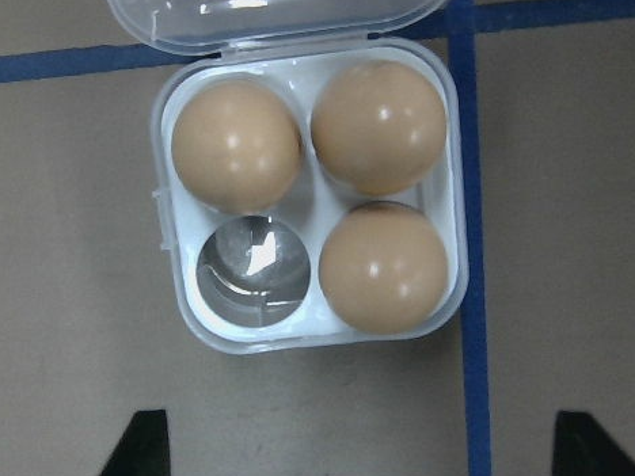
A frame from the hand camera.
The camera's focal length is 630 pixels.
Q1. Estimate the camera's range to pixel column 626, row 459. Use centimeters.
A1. That's 12.0 centimeters.

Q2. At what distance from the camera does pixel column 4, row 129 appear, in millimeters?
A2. Roughly 244 millimeters from the viewpoint.

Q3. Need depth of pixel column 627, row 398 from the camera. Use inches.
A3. Roughly 10.5 inches.

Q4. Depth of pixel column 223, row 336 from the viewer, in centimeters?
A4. Estimated at 22.7 centimeters.

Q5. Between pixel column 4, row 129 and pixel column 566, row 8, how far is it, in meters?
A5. Roughly 0.221 meters in a straight line.

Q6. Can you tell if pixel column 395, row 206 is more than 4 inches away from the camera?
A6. yes

